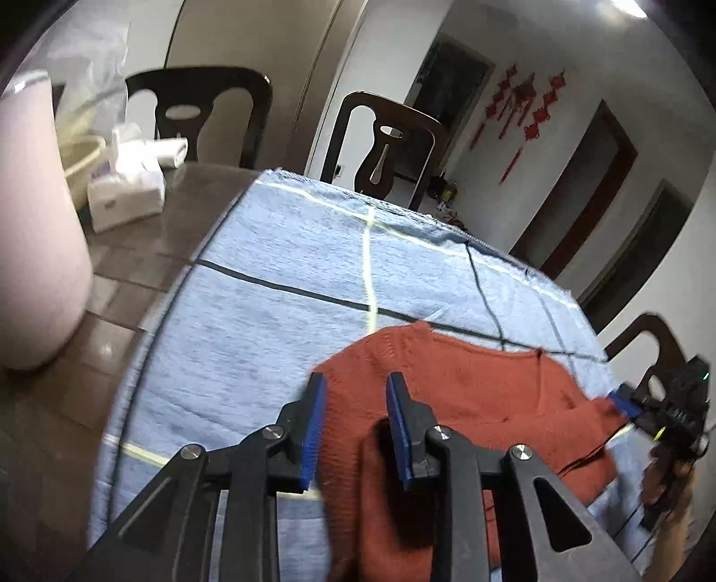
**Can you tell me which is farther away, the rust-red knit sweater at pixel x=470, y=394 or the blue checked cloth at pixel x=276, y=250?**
blue checked cloth

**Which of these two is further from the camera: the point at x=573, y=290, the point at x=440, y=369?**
point at x=573, y=290

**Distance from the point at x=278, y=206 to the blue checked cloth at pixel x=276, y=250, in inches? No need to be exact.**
3

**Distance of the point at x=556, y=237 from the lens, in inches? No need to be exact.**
95

